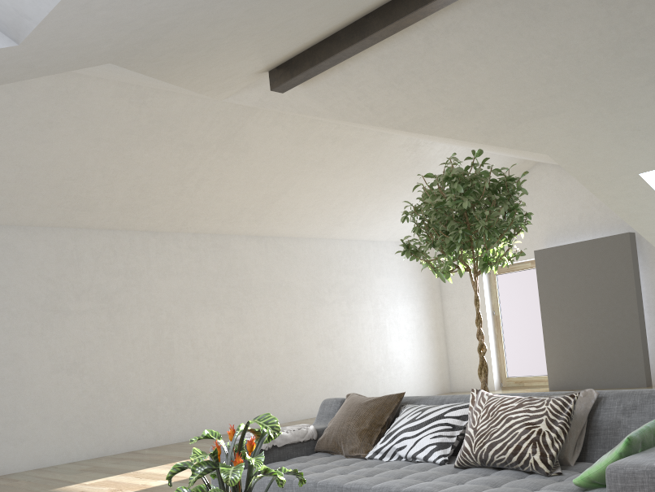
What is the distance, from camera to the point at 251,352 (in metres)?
10.3

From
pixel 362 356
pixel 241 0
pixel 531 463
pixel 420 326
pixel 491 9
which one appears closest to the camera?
pixel 531 463

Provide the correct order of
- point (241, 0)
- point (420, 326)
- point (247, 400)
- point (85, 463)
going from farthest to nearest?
point (420, 326)
point (247, 400)
point (85, 463)
point (241, 0)

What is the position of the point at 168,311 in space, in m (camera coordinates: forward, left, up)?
(9.58, 2.08, -0.86)

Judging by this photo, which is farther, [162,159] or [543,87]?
[162,159]

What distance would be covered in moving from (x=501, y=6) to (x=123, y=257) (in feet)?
18.6

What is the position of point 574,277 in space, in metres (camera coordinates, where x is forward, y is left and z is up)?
(10.85, -3.77, -0.48)

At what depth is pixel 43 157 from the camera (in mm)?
7674

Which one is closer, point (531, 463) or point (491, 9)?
point (531, 463)

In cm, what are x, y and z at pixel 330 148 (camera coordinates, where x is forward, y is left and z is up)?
(932, -4, 122)

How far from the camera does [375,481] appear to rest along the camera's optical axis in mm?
2976

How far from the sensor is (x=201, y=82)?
626 cm

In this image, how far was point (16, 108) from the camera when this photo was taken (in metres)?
6.97

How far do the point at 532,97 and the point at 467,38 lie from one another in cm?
96

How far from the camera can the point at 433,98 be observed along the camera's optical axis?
23.0ft

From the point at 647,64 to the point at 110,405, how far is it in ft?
22.6

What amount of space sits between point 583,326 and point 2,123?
813 cm

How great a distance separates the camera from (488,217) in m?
3.80

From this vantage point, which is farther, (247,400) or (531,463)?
(247,400)

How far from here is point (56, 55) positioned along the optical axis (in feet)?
12.6

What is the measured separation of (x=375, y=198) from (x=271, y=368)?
2.98 m

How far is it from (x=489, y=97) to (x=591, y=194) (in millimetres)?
4974

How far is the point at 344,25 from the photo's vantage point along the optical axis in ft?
20.3
